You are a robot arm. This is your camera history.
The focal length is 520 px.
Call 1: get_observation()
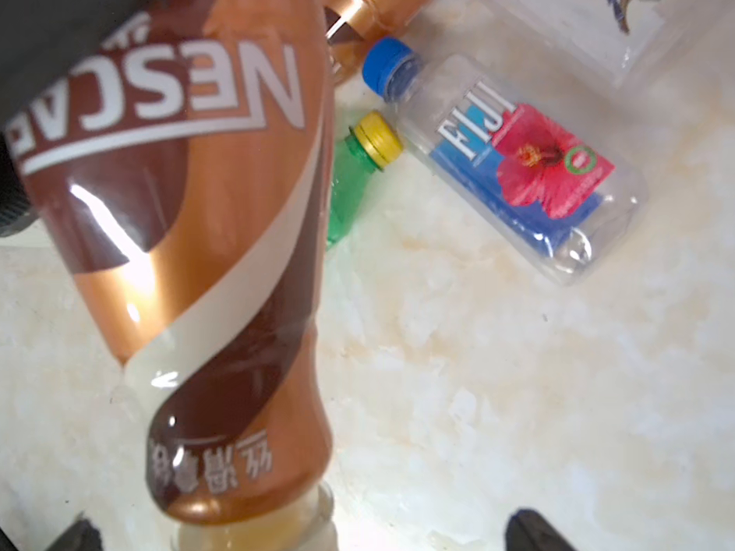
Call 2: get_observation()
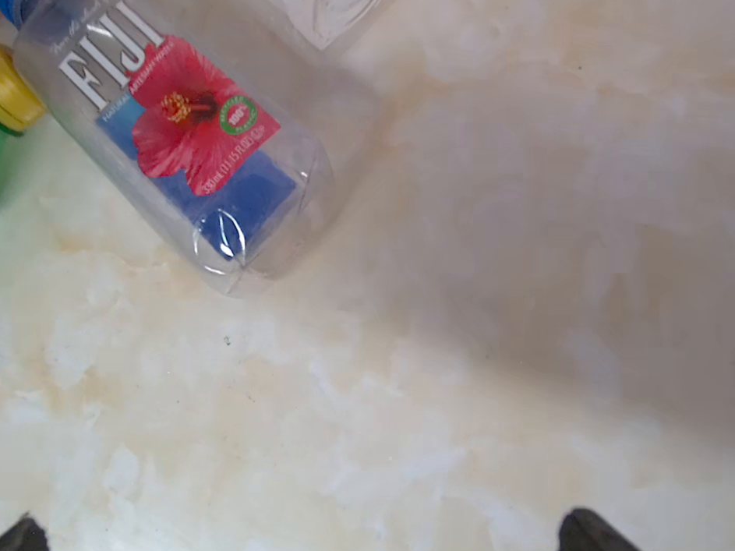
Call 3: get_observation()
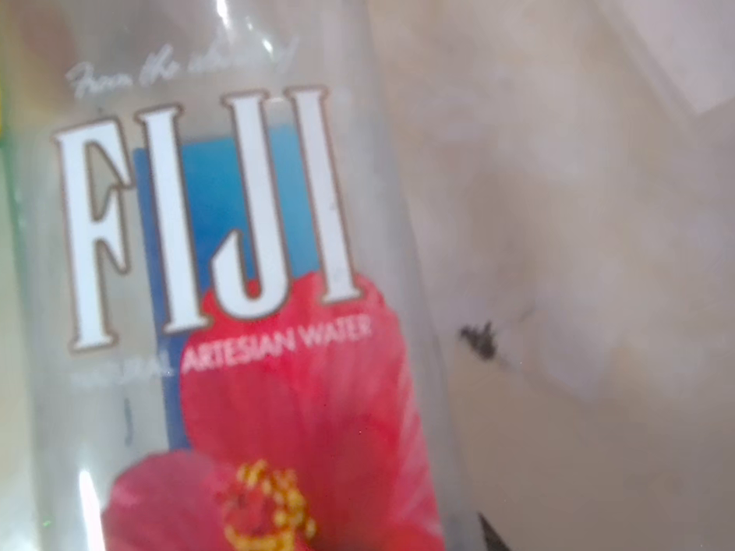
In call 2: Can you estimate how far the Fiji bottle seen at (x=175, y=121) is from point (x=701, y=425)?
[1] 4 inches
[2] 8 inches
[2]
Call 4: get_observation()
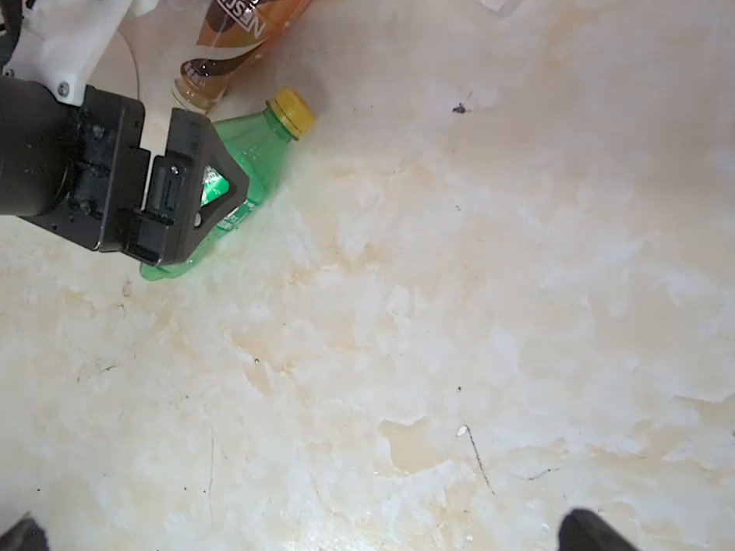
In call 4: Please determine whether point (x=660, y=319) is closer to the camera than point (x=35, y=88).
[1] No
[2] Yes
[1]
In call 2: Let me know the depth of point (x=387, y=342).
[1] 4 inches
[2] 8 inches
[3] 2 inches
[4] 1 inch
[2]
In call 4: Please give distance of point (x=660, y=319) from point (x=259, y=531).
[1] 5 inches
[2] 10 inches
[2]
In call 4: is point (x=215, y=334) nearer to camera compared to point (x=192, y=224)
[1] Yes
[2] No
[2]
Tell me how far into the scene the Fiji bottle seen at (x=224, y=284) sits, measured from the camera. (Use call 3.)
2 inches
